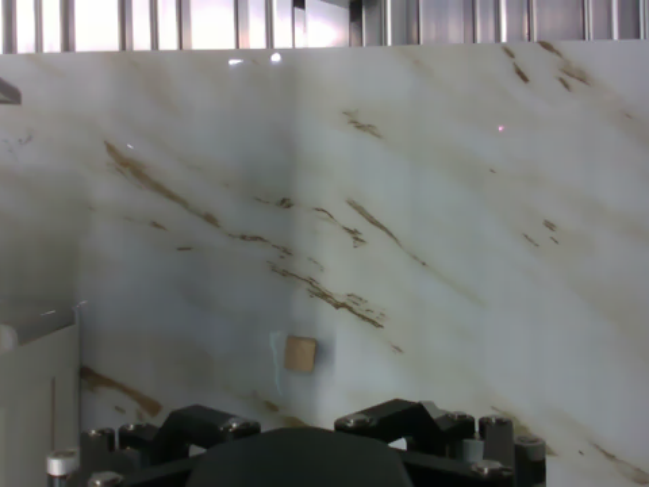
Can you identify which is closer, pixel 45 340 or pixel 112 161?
pixel 45 340

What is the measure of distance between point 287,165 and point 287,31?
94 millimetres

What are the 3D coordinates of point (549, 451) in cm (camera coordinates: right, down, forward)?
(15.7, 14.5, 43.4)

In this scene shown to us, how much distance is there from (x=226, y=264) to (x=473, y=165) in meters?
0.186

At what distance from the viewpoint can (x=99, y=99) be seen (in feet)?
1.374

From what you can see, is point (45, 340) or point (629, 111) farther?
point (629, 111)

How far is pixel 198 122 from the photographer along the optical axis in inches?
16.62

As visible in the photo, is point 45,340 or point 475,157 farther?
point 475,157

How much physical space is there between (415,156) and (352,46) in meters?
0.088

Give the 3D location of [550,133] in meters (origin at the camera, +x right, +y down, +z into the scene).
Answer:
(0.158, -0.077, 0.433)

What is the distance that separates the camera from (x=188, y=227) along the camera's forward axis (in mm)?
423

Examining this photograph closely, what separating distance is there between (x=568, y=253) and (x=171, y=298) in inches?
11.01

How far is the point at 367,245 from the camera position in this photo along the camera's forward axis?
0.428 meters

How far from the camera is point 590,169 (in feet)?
1.425

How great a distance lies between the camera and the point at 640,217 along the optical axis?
436 millimetres

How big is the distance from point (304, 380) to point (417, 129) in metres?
0.192

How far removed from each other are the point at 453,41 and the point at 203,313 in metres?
0.259

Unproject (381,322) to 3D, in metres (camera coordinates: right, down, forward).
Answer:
(0.040, 0.055, 0.429)

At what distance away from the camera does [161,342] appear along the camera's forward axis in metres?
0.423

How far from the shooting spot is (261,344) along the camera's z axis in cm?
42.6

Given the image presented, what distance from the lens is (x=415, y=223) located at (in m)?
0.429
